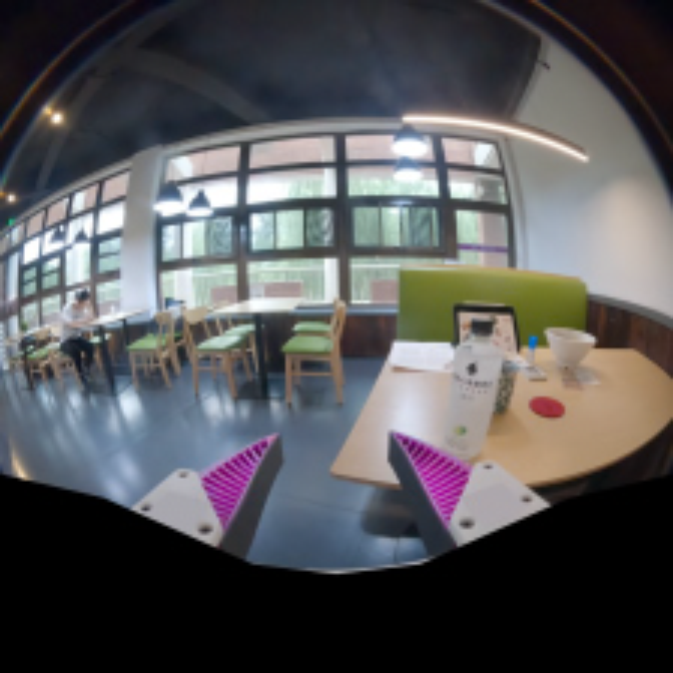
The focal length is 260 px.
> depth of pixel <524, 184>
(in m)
2.34
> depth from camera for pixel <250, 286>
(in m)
3.19
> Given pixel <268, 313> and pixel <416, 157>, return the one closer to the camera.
pixel <268, 313>
